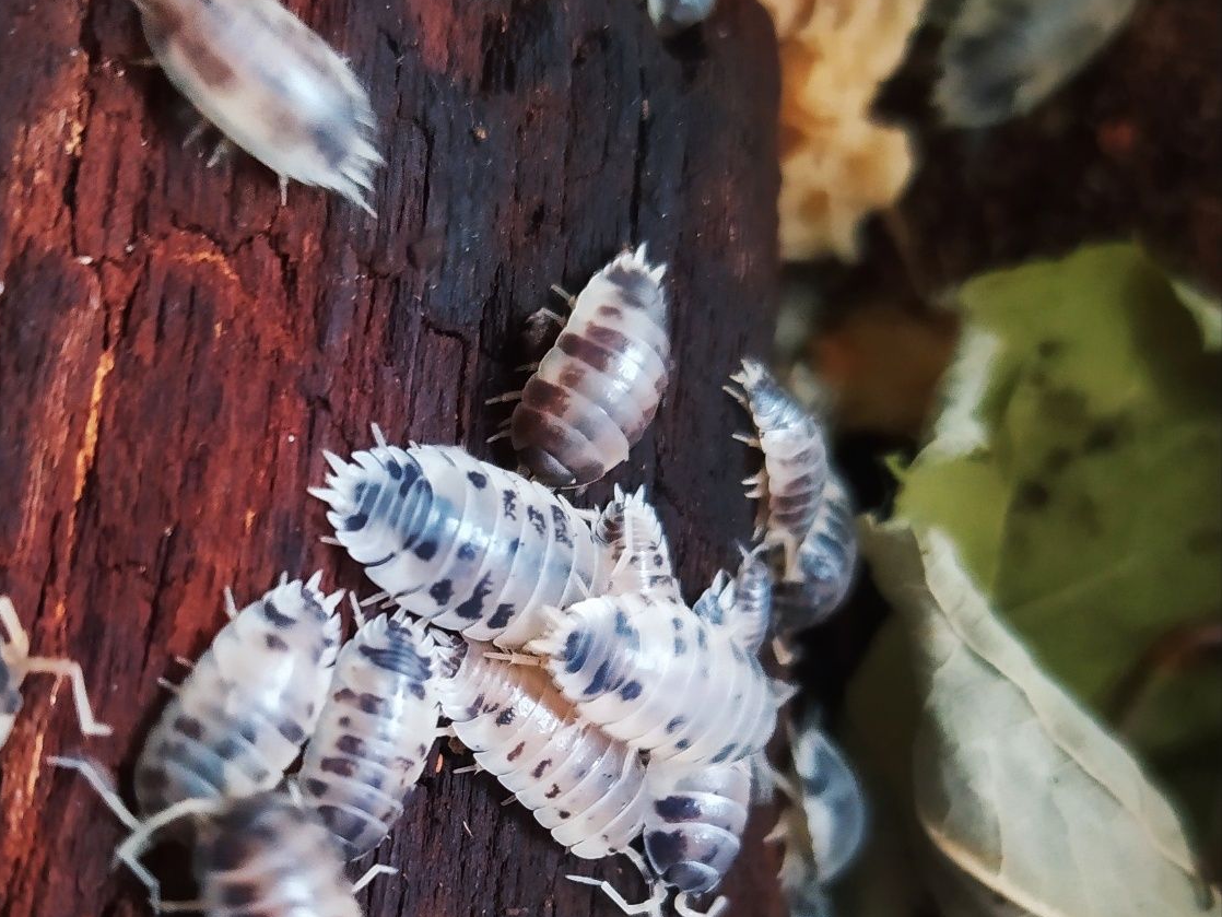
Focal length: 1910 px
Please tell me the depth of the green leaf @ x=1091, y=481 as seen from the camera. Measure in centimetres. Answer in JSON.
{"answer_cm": 10.3}

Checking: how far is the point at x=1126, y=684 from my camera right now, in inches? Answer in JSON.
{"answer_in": 4.1}

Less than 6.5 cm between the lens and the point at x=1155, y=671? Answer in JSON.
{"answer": false}

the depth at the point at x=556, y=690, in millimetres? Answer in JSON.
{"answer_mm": 74}

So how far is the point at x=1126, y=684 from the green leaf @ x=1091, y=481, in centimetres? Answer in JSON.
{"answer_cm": 1.1}

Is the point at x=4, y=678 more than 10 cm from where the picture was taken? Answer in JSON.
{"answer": false}

